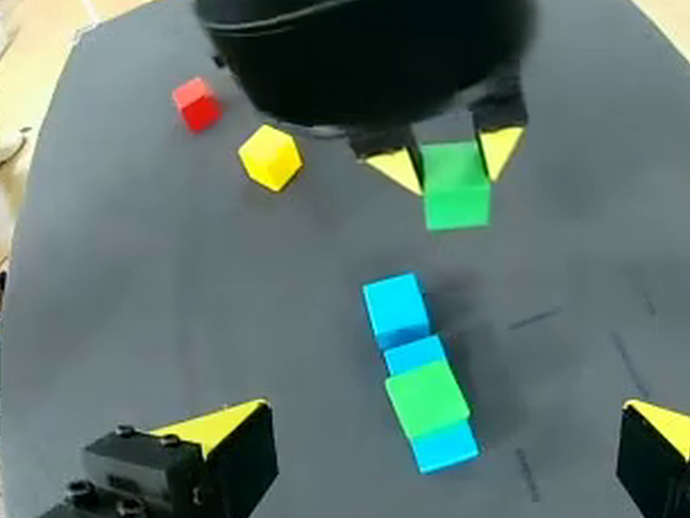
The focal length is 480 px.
Q1. Measure the spot at (221,425) to the spot at (427,73), straight line. (in millimeters)
A1. About 80 mm.

Q2. What's the 3D distance the spot at (348,171) to the spot at (500,335), in millimeters?
A2. About 161 mm.

Q3. Depth to the spot at (348,171), please. (in millimeters)
A3. About 348 mm.

Q4. Taking 150 mm as the threshold, is the spot at (386,107) beyond it from the camera?
A4. Nope.

Q5. Measure how much further back the spot at (559,301) is relative to the spot at (305,92). (in millimeters)
A5. About 194 mm.

Q6. Between the spot at (500,335) and the spot at (221,425), what's closest to the camera?
A6. The spot at (221,425).

Q7. Depth of the spot at (427,73) from the viewer, in millimeters?
A7. About 71 mm.

